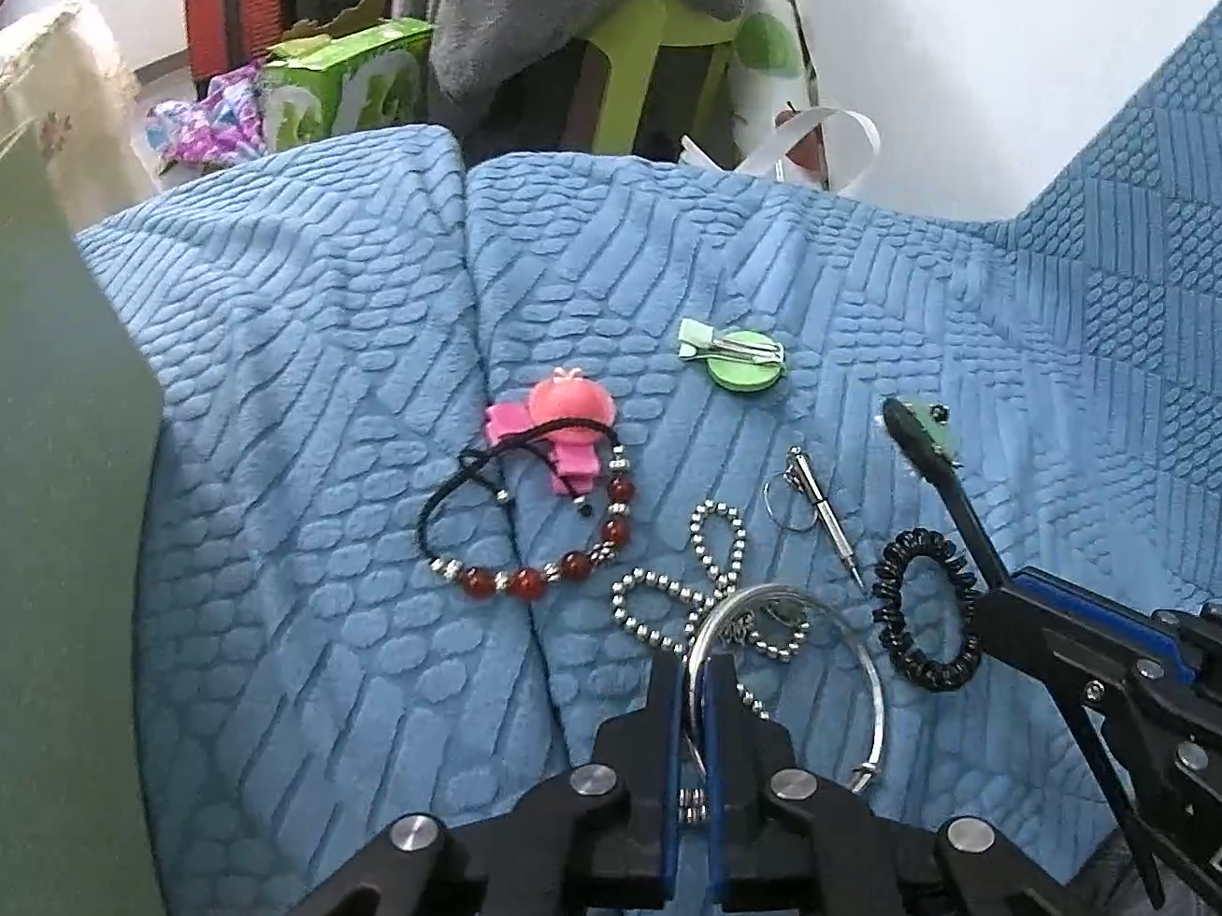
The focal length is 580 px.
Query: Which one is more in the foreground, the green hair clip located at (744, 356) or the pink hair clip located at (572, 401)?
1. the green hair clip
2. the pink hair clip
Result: 2
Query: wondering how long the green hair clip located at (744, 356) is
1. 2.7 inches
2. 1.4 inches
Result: 2
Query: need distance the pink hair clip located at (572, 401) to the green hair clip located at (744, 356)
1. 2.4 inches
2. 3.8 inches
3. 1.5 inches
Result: 1
